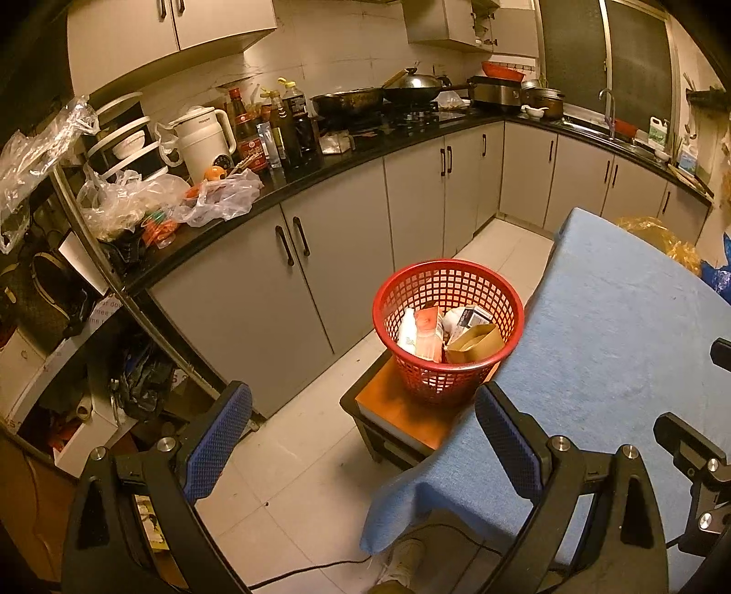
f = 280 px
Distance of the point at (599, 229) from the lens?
45.0 cm
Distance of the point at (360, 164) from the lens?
76.0 cm
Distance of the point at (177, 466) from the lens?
5.6 cm
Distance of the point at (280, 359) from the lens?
90.8 cm
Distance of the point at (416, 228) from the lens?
113.4 cm
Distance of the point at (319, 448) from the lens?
92.2 cm
